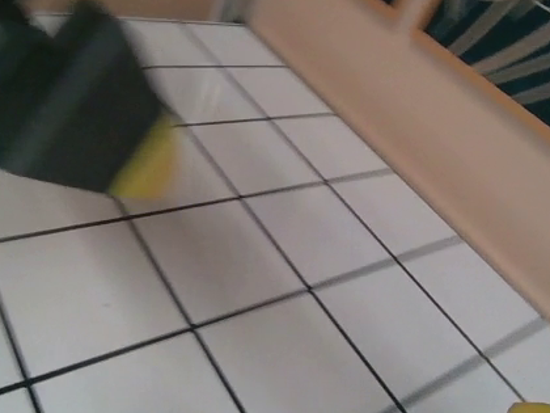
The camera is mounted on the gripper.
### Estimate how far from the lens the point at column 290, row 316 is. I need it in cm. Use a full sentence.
The z-distance from the camera to the point at column 290, row 316 is 35.2 centimetres.

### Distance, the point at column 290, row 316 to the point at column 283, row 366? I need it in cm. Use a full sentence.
The distance from the point at column 290, row 316 to the point at column 283, row 366 is 4.2 centimetres.

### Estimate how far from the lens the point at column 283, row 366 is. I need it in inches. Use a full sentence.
The camera is separated from the point at column 283, row 366 by 12.5 inches.

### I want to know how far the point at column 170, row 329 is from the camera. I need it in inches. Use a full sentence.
From the lens, the point at column 170, row 329 is about 12.1 inches away.

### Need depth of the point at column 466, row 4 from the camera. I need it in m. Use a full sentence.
The camera is separated from the point at column 466, row 4 by 0.515 metres.

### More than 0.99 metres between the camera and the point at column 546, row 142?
no

